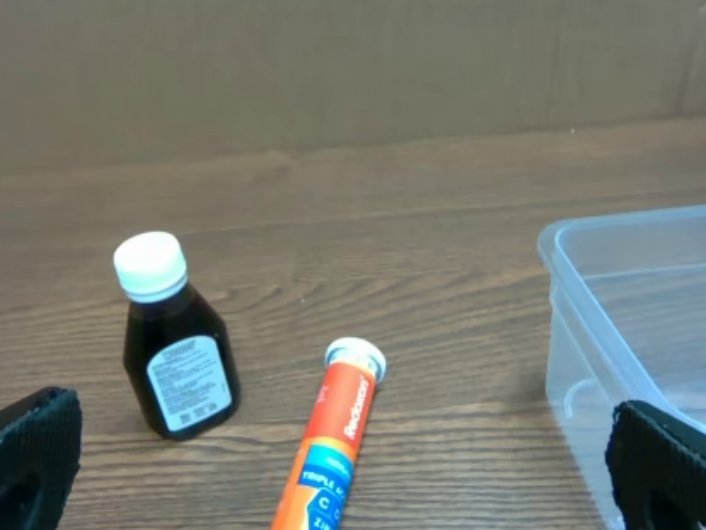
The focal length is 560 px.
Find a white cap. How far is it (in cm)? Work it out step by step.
Pixel: (149, 259)
Edges: (140, 234), (161, 299)
Size in pixels = sqrt((161 - 140)**2 + (299 - 234)**2) = 68 px
True size ~ 3.3 cm
Depth = focal length * true size / size in pixels = 560 * 3.3 / 68 = 27.2 cm
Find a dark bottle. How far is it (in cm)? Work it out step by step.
Pixel: (179, 360)
Edges: (125, 345), (224, 322)
Size in pixels = sqrt((224 - 125)**2 + (345 - 322)**2) = 102 px
True size ~ 4.8 cm
Depth = focal length * true size / size in pixels = 560 * 4.8 / 102 = 26.4 cm
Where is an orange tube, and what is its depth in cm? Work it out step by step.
Pixel: (319, 479)
Edges: (307, 431), (359, 447)
Size in pixels = sqrt((359 - 307)**2 + (447 - 431)**2) = 54 px
True size ~ 2.5 cm
Depth = focal length * true size / size in pixels = 560 * 2.5 / 54 = 25.9 cm
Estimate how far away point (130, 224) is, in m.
0.502
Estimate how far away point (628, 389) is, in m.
0.182
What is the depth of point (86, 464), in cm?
28.6
